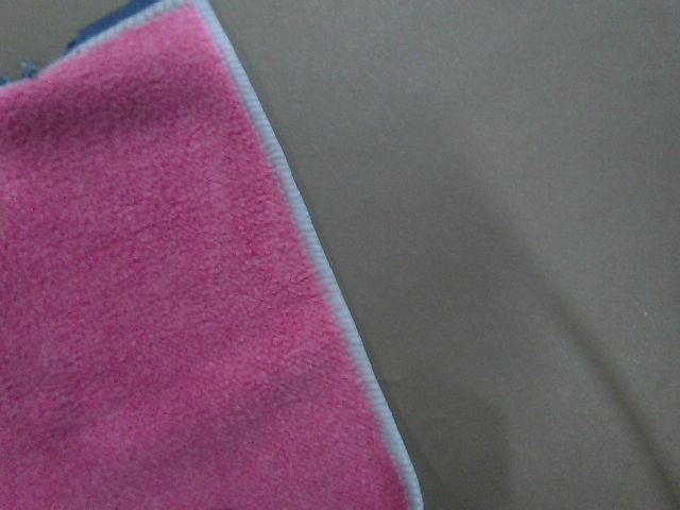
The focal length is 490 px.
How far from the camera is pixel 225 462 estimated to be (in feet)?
0.585

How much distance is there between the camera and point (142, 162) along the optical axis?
0.185m

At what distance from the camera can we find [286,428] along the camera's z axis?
0.178 m

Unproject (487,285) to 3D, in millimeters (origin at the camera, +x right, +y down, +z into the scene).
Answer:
(52, 11, 177)

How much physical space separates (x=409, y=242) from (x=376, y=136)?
0.041 metres

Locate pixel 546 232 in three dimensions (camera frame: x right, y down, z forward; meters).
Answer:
(0.074, -0.008, 0.176)

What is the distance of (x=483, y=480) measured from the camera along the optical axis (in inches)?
6.85

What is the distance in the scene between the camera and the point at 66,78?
186 mm

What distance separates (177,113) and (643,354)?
0.190 meters

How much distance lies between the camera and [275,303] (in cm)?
17.9

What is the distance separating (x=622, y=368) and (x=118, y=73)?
0.697ft

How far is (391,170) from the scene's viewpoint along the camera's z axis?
18.0 cm

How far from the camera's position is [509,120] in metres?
0.178

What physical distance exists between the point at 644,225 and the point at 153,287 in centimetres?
17.9

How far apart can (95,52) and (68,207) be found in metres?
0.060

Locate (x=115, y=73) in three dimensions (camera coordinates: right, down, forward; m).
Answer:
(-0.085, -0.068, 0.185)

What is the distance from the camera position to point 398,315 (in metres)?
0.178

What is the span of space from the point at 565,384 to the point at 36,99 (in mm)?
222
